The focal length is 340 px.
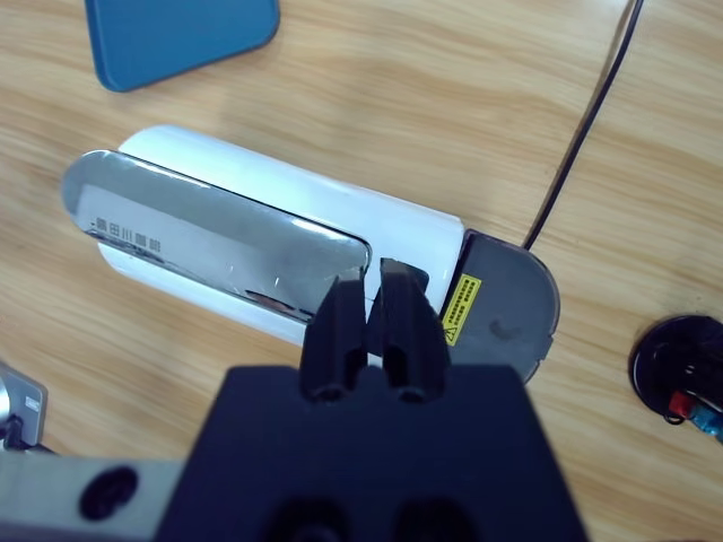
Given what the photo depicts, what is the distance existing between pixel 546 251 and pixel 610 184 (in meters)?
0.09

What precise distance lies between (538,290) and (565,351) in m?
0.21

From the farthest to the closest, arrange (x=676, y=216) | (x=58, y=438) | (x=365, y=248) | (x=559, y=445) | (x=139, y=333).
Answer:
(x=58, y=438), (x=139, y=333), (x=559, y=445), (x=676, y=216), (x=365, y=248)

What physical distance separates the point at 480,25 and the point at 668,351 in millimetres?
386

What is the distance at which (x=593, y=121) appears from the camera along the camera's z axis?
33.4cm

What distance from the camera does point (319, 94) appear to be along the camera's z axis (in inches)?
14.72

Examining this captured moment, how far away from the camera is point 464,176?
35.9cm

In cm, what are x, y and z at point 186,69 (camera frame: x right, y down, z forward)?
(-21.4, -25.3, 38.7)

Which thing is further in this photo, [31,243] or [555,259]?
[31,243]

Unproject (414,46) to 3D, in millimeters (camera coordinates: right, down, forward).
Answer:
(46, -254, 354)

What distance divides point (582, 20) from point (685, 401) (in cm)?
38.5

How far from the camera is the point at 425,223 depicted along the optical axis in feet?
0.57

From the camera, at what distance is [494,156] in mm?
353

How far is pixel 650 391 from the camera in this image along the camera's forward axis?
0.35 metres

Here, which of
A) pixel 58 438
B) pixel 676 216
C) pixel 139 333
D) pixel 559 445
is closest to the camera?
pixel 676 216

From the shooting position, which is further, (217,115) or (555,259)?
(217,115)

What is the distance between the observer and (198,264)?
17.3cm

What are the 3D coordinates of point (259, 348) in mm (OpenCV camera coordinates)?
(-138, 77, 415)

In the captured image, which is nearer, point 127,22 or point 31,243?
point 127,22

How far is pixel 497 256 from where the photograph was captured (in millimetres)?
200

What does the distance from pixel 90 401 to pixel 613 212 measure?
0.69m

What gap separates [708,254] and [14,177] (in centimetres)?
84.9

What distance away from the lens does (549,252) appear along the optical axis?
0.35m
